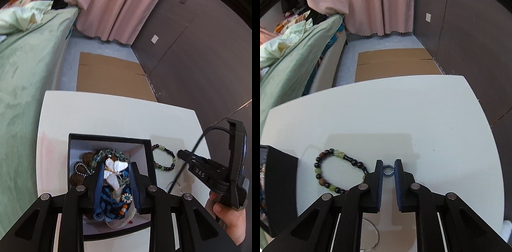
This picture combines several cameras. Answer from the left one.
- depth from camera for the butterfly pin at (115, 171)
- about 138 mm
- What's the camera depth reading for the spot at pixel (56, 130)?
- about 160 mm
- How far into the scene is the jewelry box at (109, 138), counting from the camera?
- about 135 mm
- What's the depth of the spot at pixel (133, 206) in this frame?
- about 119 mm
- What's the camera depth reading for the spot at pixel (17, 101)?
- about 144 mm
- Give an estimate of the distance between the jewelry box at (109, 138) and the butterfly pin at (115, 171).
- about 42 mm
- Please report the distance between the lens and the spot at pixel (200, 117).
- about 651 mm
